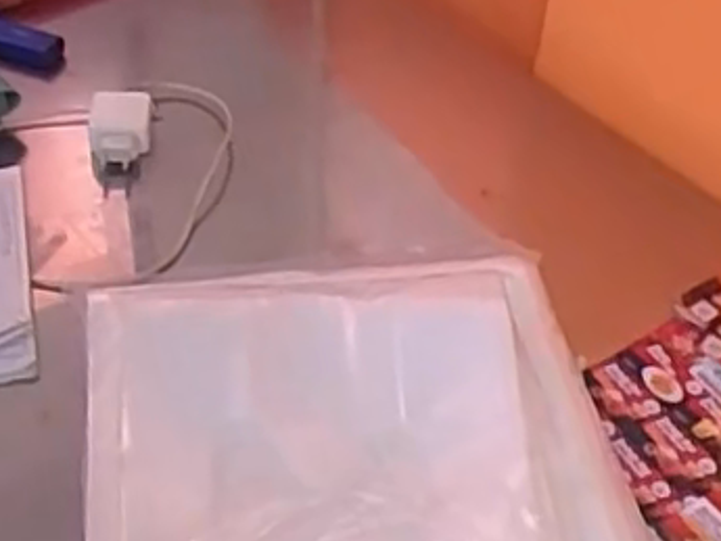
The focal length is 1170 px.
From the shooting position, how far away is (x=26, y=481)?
0.763 metres

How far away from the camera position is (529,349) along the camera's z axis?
0.756m

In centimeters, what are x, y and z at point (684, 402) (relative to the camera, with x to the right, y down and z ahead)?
(21.3, 8.7, 80.3)

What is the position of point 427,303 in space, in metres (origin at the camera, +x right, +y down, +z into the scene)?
(0.044, 0.022, 0.780)

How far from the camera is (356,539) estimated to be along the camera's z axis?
2.097ft

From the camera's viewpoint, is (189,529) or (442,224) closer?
(189,529)

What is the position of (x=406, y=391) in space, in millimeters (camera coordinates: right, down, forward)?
(28, 76, 746)

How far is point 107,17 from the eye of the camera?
1182mm

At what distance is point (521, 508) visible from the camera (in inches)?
25.52

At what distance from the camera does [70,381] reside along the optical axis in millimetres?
785

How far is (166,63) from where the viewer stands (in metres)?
1.186

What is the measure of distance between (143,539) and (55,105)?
20.69 inches

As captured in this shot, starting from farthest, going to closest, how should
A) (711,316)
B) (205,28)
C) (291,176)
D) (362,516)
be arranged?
(205,28) > (291,176) > (711,316) > (362,516)

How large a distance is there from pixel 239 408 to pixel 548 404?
7.43 inches

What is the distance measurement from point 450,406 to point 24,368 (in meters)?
0.291

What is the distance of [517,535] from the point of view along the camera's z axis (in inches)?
25.74

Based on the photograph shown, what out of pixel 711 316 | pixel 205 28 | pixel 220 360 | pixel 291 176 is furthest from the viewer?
pixel 205 28

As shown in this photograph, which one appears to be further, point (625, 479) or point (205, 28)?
point (205, 28)

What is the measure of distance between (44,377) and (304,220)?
0.240 metres

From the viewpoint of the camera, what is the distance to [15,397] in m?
0.776

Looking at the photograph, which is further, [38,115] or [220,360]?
[38,115]

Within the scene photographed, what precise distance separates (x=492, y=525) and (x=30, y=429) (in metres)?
0.311

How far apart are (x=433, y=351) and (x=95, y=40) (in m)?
0.584
